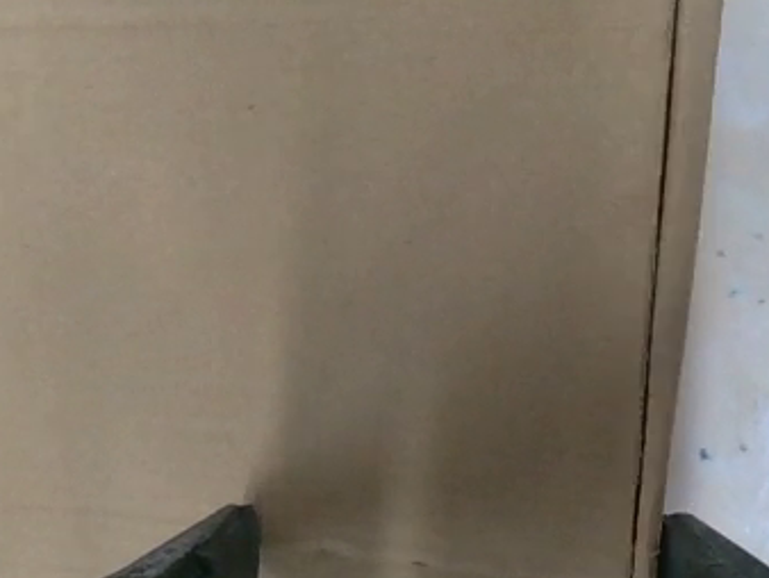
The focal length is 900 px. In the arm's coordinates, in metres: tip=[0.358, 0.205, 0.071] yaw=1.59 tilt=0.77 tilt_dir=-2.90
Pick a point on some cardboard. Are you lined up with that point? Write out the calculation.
Cardboard: at (126, 246)
Where the gripper would land if lowered straight down: (444, 540)
Gap right in the image ≈ -0.053 m
Gap up in the image ≈ 0.048 m
Image right, in the arm's axes = (cos(yaw), sin(yaw)) = (cos(1.59), sin(1.59)) = (-0.019, 1.000)
Image up, in the arm's axes = (-sin(yaw), cos(yaw)) = (-1.000, -0.019)
Move = gap right × image right + gap up × image up = -0.053 × (-0.019, 1.000) + 0.048 × (-1.000, -0.019) = (-0.047, -0.054) m
Goal = tip + move = (0.358, 0.205) + (-0.047, -0.054) = (0.311, 0.151) m
Length of the move = √((-0.047)² + (-0.054)²) = 0.072 m
Lined up (within 0.02 m)? 0.072 ≥ 0.02, so no
